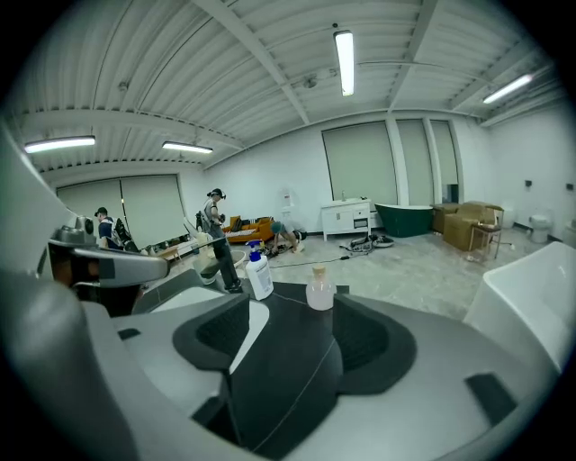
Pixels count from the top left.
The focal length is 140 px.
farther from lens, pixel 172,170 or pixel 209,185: pixel 209,185
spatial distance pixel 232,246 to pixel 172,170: 2.83 m
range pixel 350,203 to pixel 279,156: 1.99 m
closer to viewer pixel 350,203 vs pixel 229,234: pixel 350,203
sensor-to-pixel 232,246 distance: 3.39 m
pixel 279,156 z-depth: 3.04 m
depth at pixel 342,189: 2.82 m
